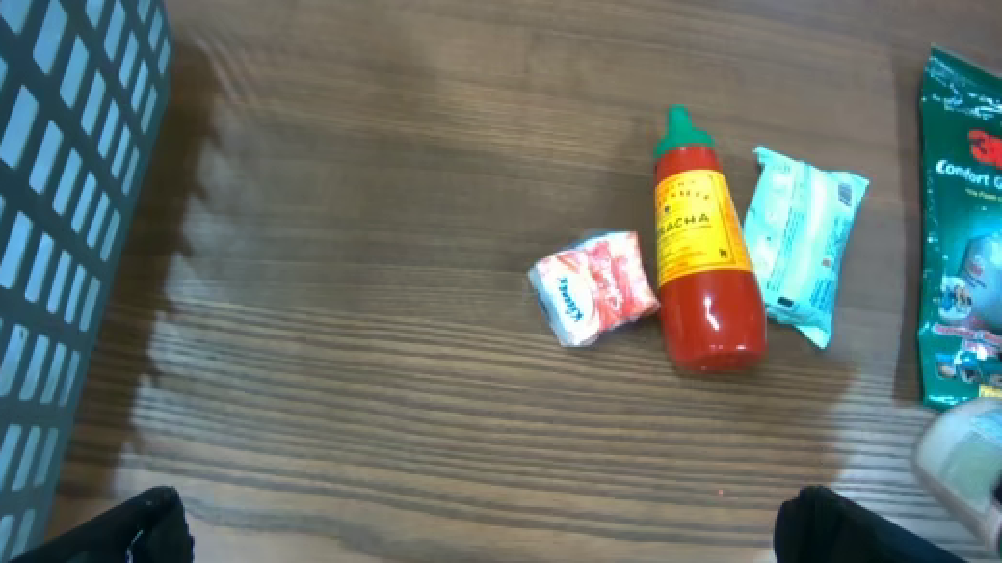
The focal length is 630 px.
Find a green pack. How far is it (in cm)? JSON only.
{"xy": [985, 228], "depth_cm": 46.5}
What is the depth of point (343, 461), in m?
0.355
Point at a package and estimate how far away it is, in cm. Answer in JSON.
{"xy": [806, 199], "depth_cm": 41.6}
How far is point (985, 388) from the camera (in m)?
0.433
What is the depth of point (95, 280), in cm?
30.4
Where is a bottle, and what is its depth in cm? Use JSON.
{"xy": [708, 280], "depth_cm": 36.5}
